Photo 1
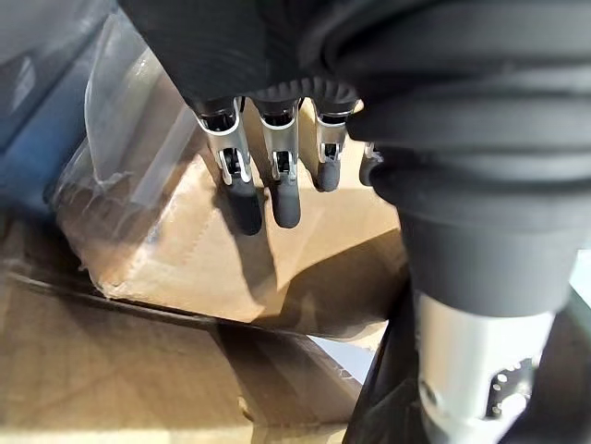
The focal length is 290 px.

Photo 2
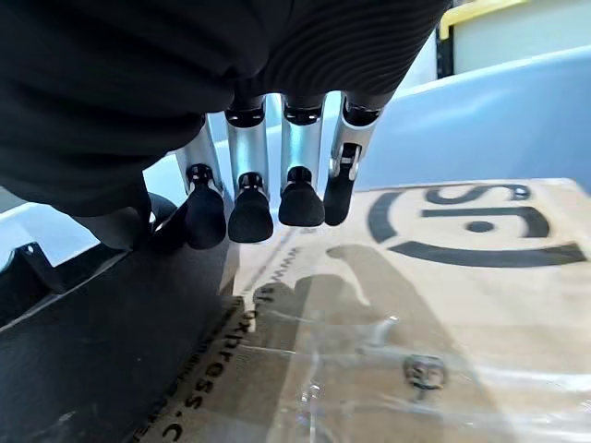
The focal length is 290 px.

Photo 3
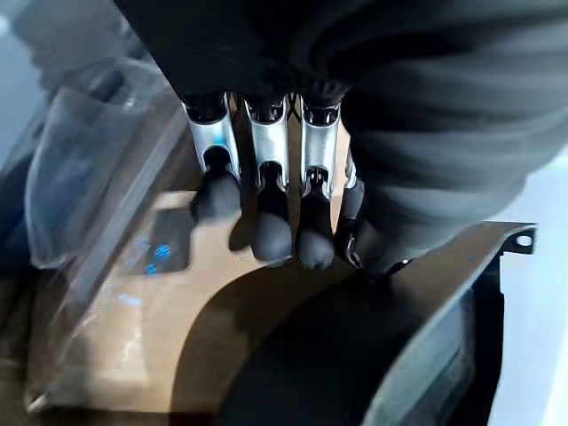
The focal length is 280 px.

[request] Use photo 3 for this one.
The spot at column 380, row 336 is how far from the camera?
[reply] 87 mm
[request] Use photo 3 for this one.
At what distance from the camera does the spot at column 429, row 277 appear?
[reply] 108 mm
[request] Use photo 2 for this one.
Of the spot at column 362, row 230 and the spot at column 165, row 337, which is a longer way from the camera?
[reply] The spot at column 362, row 230
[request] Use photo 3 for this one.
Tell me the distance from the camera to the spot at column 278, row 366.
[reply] 92 mm
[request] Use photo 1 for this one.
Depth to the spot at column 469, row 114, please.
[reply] 43 mm
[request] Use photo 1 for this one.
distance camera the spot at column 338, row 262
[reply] 211 mm
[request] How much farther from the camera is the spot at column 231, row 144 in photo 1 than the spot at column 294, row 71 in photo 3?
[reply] 52 mm
